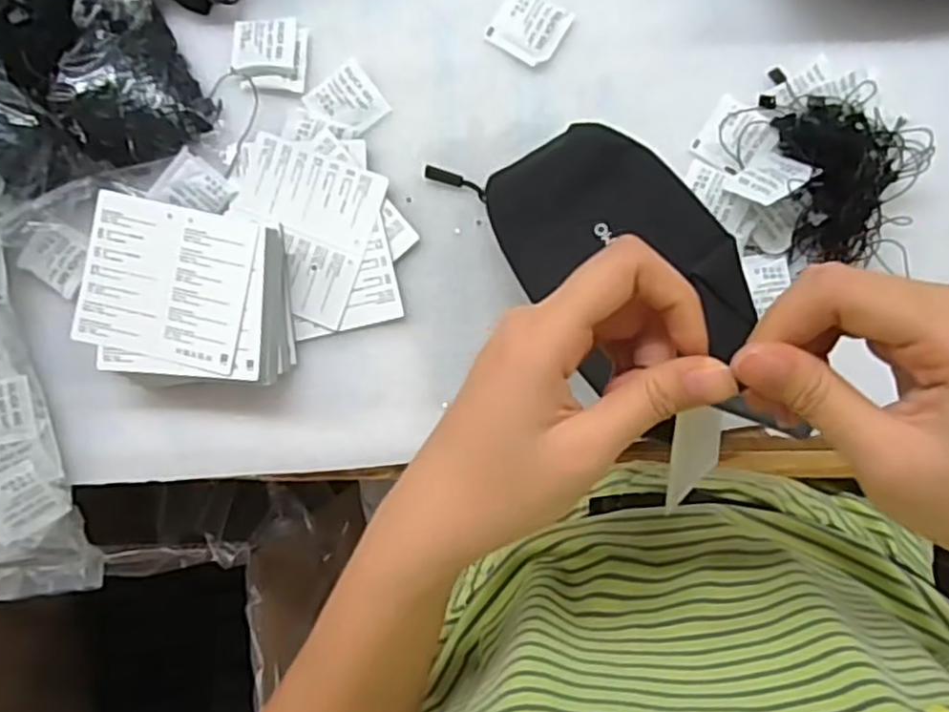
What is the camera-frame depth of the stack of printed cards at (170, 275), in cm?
43.4
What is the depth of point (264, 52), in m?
0.440
